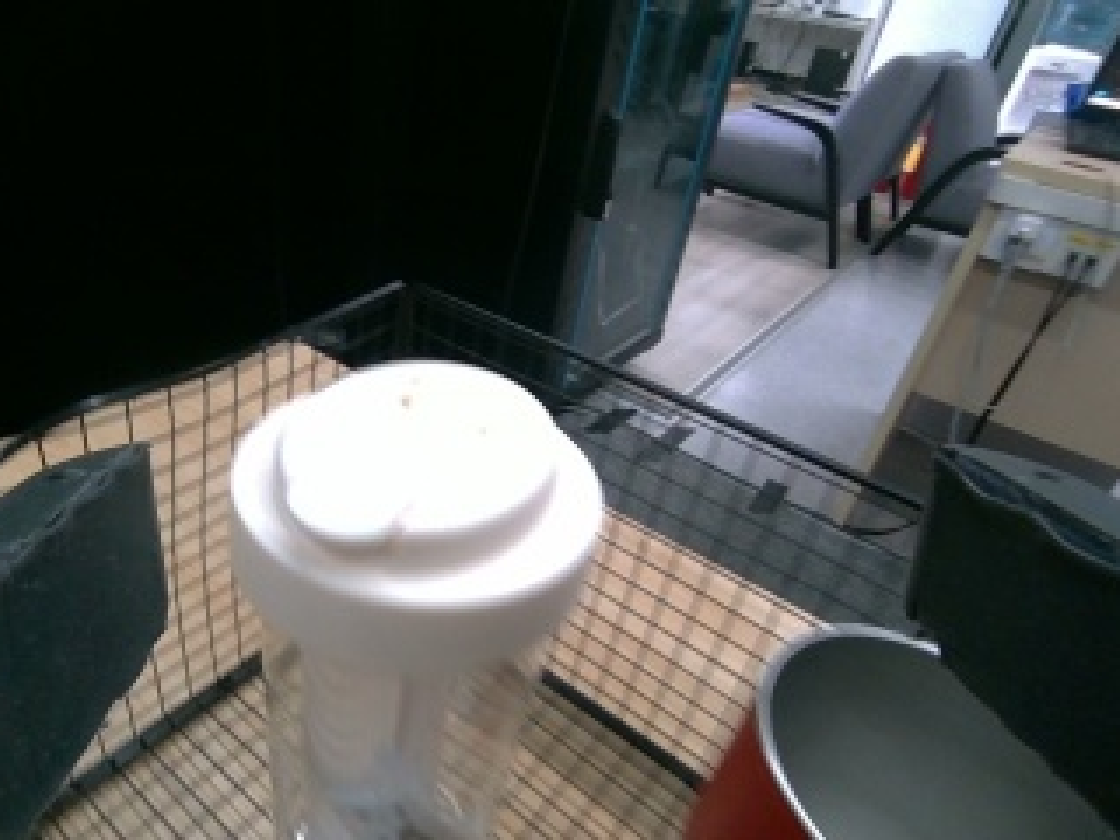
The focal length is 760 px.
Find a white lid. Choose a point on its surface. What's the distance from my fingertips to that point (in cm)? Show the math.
Where the fingertips would meet: pixel (531, 463), depth: about 11.2 cm
White lid: pixel (418, 491), depth: about 14.9 cm
Forward = object depth - fingertip depth = 14.9 - 11.2 = 3.7 cm
Right of the fingertips: about -1.9 cm
Down from the fingertips: about 0.8 cm
Total distance = sqrt(forward^2 + right^2 + down^2) = sqrt(3.7^2 + (-1.9)^2 + 0.8^2) = 4.2 cm
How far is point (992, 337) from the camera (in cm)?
126.9
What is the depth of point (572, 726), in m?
0.330
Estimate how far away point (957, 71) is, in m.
2.937
